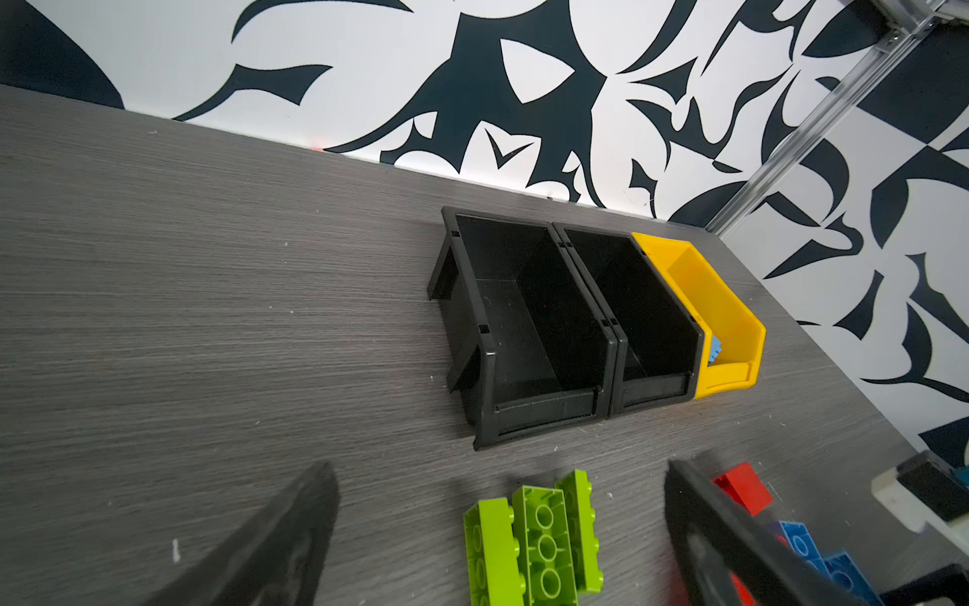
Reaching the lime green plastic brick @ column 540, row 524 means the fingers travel 3.0 centimeters right, 13.5 centimeters down and 6.8 centimeters forward.
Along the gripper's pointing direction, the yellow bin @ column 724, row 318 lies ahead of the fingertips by 29.2 centimeters.
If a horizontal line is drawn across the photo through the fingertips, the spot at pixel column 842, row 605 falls below it.
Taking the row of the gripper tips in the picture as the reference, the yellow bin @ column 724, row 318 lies above it.
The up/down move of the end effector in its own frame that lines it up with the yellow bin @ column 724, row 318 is 12.7 centimeters down.
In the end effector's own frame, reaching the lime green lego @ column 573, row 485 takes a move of 5.6 centimeters right, 13.3 centimeters down and 9.2 centimeters forward.
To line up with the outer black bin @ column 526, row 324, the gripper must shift right.
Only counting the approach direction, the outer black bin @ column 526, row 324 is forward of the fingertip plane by 24.4 centimeters.
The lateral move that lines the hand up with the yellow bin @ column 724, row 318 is 28.2 centimeters right.
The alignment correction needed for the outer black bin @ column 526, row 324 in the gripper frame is 3.5 centimeters right and 10.4 centimeters down.
